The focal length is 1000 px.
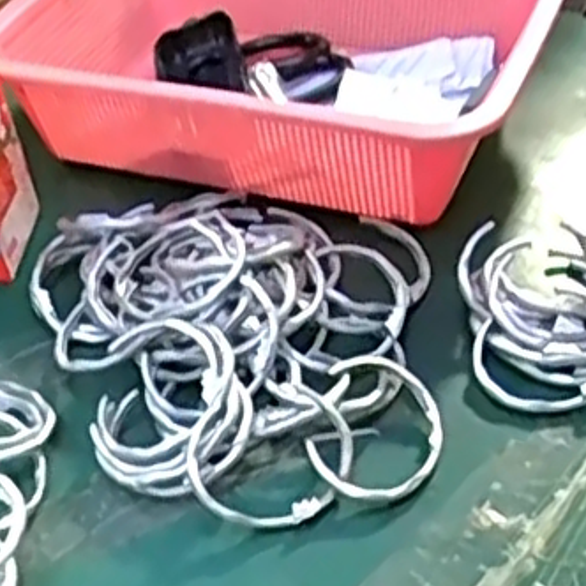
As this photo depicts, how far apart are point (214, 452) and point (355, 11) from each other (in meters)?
0.347

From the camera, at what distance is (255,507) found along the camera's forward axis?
40.4 cm

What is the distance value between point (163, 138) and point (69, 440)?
18.7 cm

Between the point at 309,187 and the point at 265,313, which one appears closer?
the point at 265,313

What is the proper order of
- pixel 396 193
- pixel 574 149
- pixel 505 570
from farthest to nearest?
pixel 574 149
pixel 396 193
pixel 505 570

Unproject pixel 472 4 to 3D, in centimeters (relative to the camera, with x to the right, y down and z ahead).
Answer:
(10.7, -17.2, 62.1)

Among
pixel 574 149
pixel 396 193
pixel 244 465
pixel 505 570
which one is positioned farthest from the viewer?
pixel 574 149

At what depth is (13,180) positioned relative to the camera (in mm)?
534

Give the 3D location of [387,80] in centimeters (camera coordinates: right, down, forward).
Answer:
(5.4, -12.3, 59.4)

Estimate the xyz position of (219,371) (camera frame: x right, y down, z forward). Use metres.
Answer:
(-0.031, 0.033, 0.418)

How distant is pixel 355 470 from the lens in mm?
422

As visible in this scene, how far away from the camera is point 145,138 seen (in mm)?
557

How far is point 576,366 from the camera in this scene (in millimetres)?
445

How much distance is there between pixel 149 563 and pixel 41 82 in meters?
0.279

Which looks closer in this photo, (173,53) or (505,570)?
(505,570)

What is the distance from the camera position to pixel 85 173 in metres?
0.597

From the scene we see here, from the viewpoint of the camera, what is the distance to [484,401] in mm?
442

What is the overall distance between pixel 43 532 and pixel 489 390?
0.659 feet

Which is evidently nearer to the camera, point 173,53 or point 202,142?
point 202,142

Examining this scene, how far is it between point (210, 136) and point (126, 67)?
0.160 m

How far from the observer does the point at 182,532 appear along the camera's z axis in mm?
402

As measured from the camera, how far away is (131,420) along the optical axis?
446mm

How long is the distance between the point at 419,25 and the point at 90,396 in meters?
0.326
